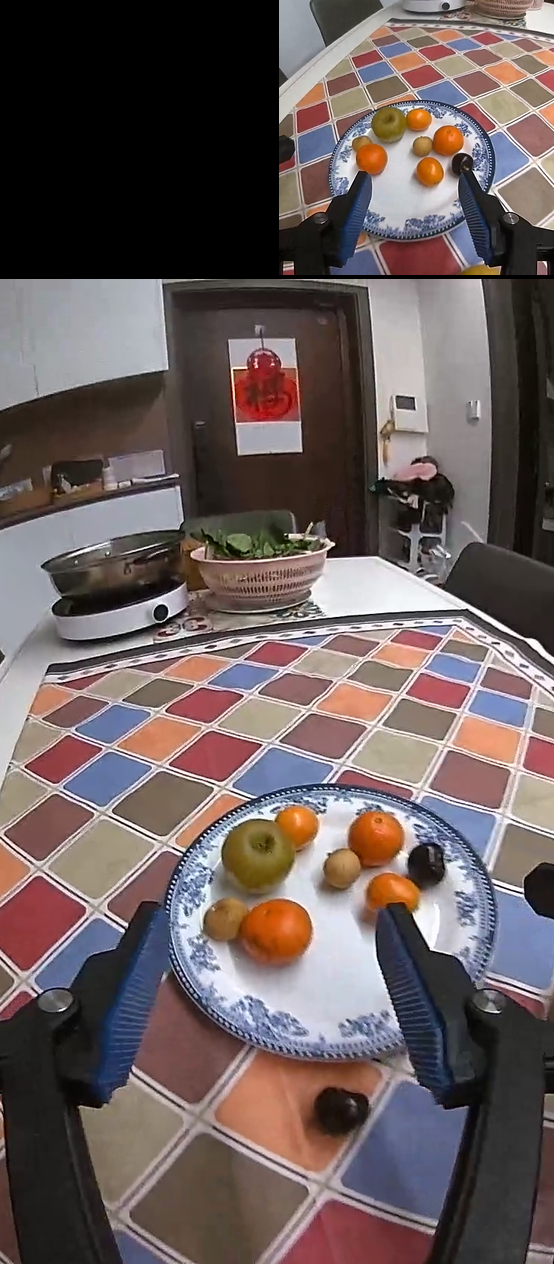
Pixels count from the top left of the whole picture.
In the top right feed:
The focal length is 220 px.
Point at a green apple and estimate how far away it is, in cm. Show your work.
Pixel: (389, 125)
Endpoints: (389, 106), (389, 143)
Span in pixels = 143 - 106 = 37 px
True span ≈ 4.9 cm
Distance = focal length * true span / span in pixels = 220 * 4.9 / 37 = 29.1 cm
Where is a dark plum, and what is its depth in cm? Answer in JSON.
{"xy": [462, 163], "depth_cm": 24.4}
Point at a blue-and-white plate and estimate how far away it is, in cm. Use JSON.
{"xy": [412, 217], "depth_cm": 22.2}
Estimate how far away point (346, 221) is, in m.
0.075
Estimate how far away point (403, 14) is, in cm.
74.4
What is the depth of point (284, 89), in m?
0.467
